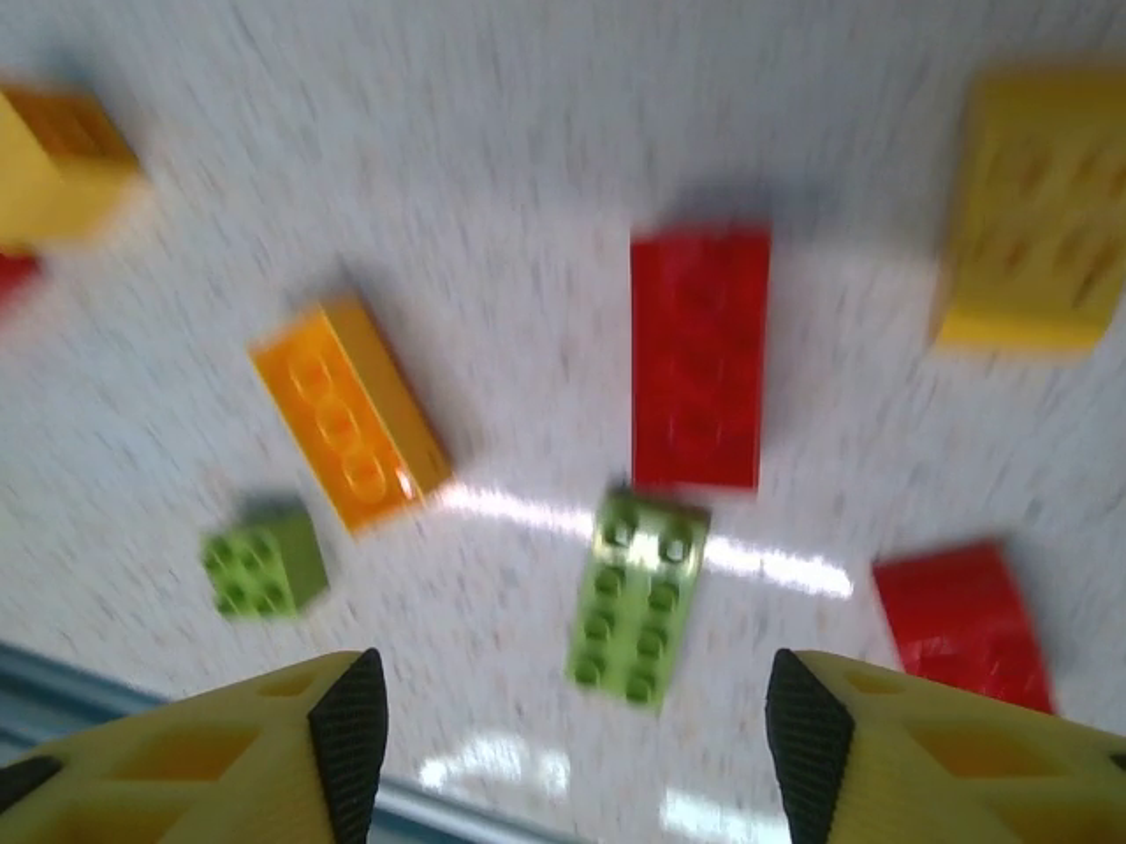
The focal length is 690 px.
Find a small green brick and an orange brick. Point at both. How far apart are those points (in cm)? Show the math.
Small green brick: at (264, 560), depth ≈ 22.4 cm
Orange brick: at (349, 410), depth ≈ 19.8 cm
Difference across the image ≈ 6.0 cm
Depth difference = 22.4 - 19.8 = 2.6 cm
Straight-line distance = √(difference across the image² + depth difference²) = √(6.0² + 2.6²) = 6.5 cm
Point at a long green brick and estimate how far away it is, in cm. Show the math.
Pixel: (637, 595)
Edges: (582, 584), (690, 611)
Span in pixels = √((690 - 582)² + (611 - 584)²) = 111 px
Real span ≈ 3.2 cm
Depth = focal length × real span / span in pixels = 690 × 3.2 / 111 = 19.9 cm
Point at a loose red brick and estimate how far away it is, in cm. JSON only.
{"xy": [699, 357], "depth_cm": 16.5}
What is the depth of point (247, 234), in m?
0.218
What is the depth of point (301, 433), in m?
0.205
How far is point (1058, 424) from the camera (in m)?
0.166
